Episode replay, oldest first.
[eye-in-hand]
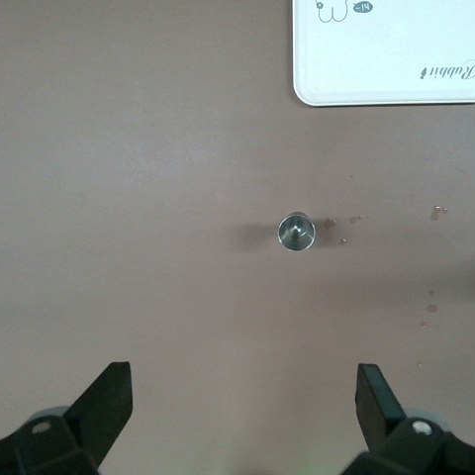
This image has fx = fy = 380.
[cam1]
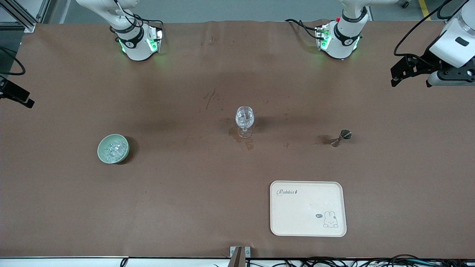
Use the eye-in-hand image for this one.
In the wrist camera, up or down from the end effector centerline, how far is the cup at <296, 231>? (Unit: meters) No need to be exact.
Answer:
0.04 up
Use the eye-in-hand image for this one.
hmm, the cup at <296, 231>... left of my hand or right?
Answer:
right
